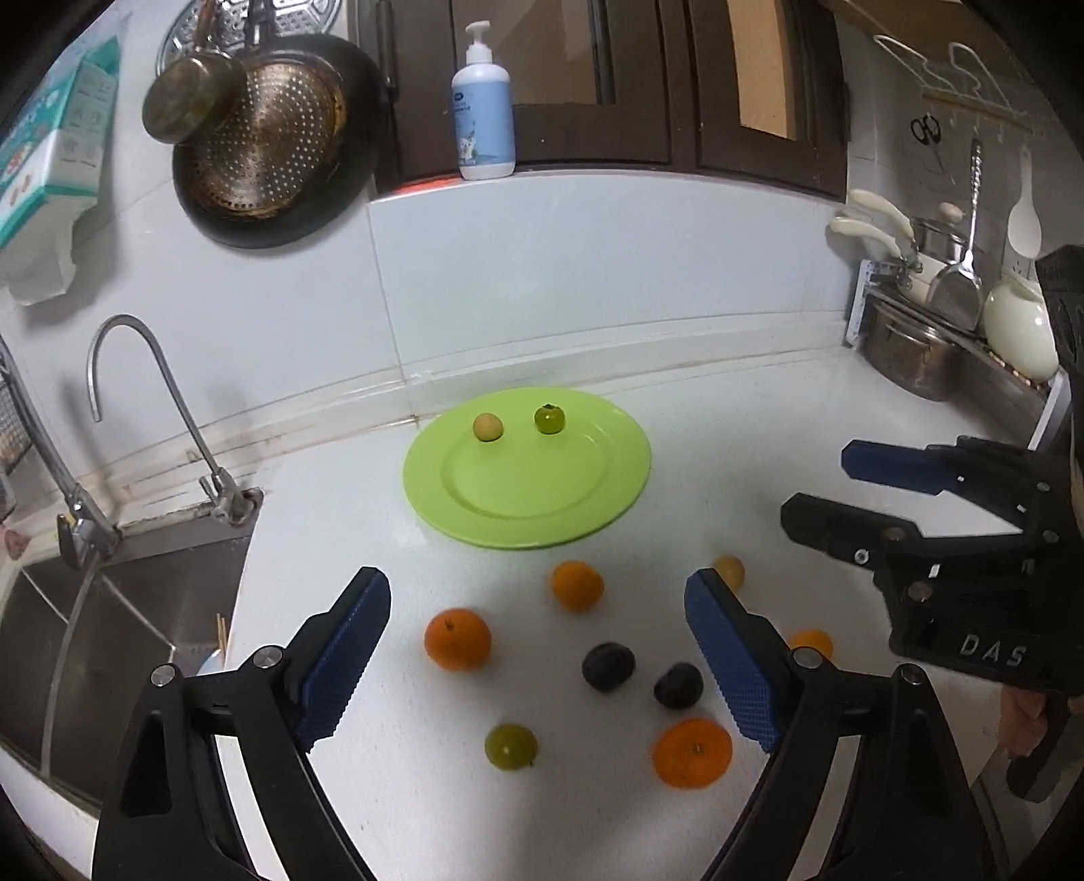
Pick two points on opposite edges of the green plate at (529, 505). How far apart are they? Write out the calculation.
Actual size ≈ 21.6 cm
Opposite edges: (402, 479), (651, 457)
Size in the image = √((651 - 402)² + (479 - 457)²) = 250 px
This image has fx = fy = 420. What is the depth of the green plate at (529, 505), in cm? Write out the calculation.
Depth = focal length · actual size / size in the image = 420 · 21.6 / 250 = 36.3 cm
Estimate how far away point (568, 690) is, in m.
0.218
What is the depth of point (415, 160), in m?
0.353
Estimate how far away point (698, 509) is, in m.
0.322
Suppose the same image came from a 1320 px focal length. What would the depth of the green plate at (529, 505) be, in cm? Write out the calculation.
Depth = focal length · actual size / size in the image = 1320 · 21.6 / 250 = 114.0 cm
